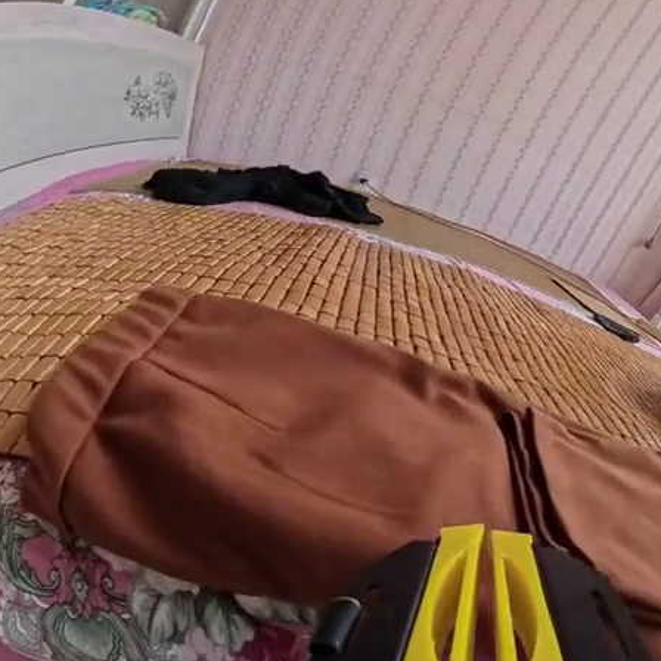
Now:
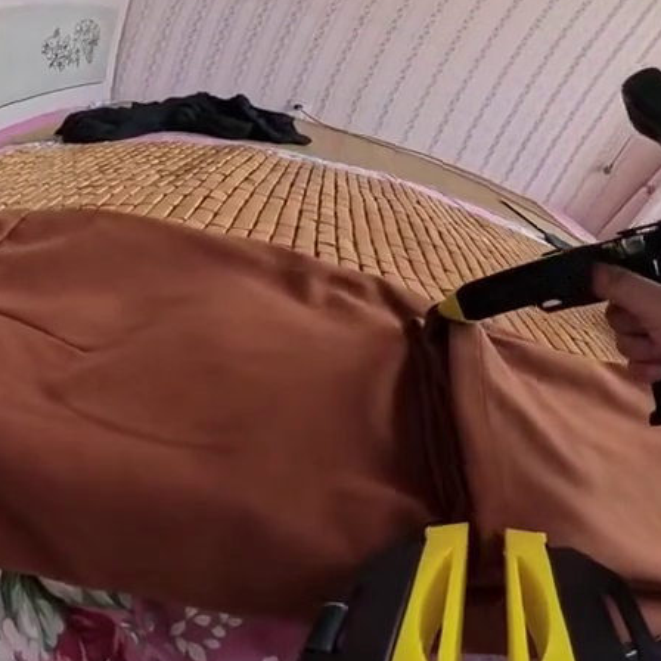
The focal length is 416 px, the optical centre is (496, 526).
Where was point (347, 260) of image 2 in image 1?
[439, 353]
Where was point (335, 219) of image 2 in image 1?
[421, 310]
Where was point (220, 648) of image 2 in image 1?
hidden
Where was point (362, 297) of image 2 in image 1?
[465, 396]
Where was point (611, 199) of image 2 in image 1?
[652, 272]
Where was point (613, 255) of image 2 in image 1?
moved
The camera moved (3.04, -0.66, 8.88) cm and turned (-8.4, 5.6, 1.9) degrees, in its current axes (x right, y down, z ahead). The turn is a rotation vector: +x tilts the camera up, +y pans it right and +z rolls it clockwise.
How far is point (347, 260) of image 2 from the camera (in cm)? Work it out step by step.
In image 1: (439, 353)
Lens distortion: too large to triangulate
Depth ≈ 38.7 cm
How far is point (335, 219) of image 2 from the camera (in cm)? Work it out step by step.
In image 1: (421, 310)
Lens distortion: too large to triangulate
Depth ≈ 46.9 cm
